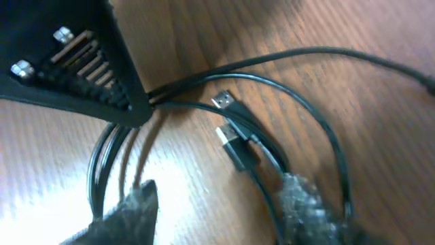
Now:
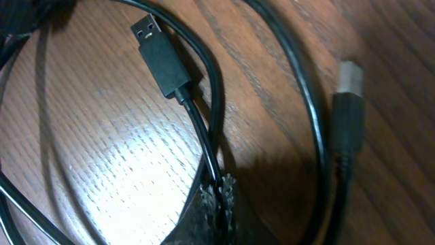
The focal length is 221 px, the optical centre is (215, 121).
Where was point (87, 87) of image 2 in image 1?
[154, 123]
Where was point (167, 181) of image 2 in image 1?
[192, 200]
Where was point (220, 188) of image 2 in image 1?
on the gripper
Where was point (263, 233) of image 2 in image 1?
on the gripper
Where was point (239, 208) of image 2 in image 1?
on the gripper
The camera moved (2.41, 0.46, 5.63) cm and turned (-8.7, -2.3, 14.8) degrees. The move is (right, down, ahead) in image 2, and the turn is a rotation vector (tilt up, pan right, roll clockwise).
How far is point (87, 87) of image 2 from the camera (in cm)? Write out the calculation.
In image 1: (154, 123)
Lens distortion: small
Without the rotation = (154, 123) rotated by (8.7, 2.3, -14.8) degrees = (161, 104)
Disparity in x = 161 - 87 = 74 px
Pixels from centre = 161 - 215 = -54 px
Depth = (focal length · move right - pixels from centre · move ahead) / disparity = (221 · 2.41 - (-54) · 5.63) / 74 = (532.61 - (-304.02)) / 74 = 836.63 / 74 = 11.3 cm
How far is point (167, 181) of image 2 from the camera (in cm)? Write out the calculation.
In image 1: (192, 200)
Lens distortion: small
Without the rotation = (192, 200) rotated by (8.7, 2.3, -14.8) degrees = (217, 166)
Disparity in x = 217 - 167 = 50 px
Pixels from centre = 217 - 215 = 2 px
Depth = (focal length · move right - pixels from centre · move ahead) / disparity = (221 · 2.41 - 2 · 5.63) / 50 = (532.61 - 11.26) / 50 = 521.35 / 50 = 10.4 cm
